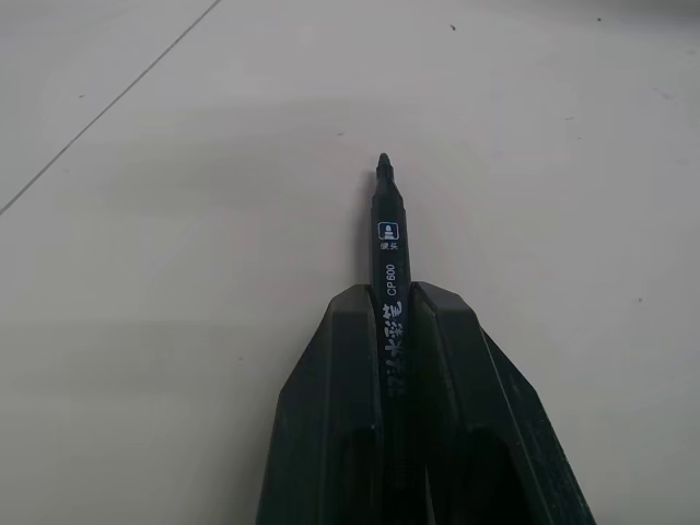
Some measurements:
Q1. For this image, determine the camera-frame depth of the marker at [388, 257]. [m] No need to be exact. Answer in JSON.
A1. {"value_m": 0.10}

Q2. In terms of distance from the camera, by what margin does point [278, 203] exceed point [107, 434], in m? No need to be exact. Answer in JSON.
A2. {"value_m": 0.03}

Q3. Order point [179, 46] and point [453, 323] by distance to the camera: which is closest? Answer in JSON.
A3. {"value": "point [453, 323]"}

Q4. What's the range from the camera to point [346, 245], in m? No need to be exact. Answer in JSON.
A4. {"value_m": 0.11}

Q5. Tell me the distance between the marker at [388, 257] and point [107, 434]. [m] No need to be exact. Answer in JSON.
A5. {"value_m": 0.07}

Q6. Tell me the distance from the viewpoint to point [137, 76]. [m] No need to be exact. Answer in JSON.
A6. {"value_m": 0.16}

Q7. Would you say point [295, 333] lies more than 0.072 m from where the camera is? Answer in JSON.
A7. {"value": true}

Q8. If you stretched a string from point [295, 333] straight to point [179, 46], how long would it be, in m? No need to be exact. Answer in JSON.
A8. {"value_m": 0.14}

